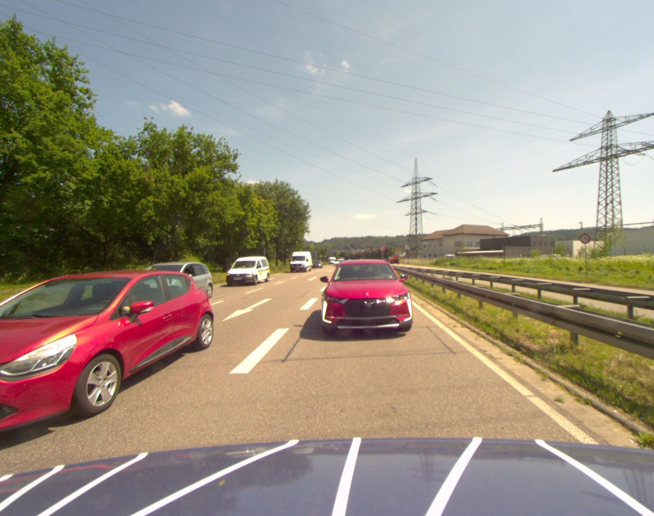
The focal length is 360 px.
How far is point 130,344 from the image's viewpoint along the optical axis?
4429mm

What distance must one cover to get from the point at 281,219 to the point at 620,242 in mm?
44542

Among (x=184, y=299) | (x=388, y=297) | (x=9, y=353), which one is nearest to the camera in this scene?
(x=9, y=353)

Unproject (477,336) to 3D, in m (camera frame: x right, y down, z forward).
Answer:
(2.97, 1.54, 6.69)

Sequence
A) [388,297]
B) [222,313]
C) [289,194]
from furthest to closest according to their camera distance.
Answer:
[289,194] > [222,313] > [388,297]

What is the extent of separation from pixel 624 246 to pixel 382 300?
4192 centimetres

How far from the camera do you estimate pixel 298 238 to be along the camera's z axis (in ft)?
260

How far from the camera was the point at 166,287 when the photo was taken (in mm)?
5736

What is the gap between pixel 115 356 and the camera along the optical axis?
13.6 ft

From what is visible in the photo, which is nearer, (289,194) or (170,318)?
(170,318)

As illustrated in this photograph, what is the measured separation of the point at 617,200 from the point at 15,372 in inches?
2669

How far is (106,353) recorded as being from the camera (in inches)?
159

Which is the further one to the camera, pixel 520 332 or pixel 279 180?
pixel 279 180

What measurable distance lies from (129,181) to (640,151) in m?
63.3

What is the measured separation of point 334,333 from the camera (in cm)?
655

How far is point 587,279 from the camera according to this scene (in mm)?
23349

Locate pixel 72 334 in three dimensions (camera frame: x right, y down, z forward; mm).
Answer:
(-2613, 800, 3962)

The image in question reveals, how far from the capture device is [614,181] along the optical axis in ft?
163

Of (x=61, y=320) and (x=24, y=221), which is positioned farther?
(x=24, y=221)

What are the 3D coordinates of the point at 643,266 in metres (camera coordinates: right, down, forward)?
(22.85, 0.65, 23.66)

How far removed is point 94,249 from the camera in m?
34.4

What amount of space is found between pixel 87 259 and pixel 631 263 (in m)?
44.0

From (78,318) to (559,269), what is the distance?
37896 millimetres
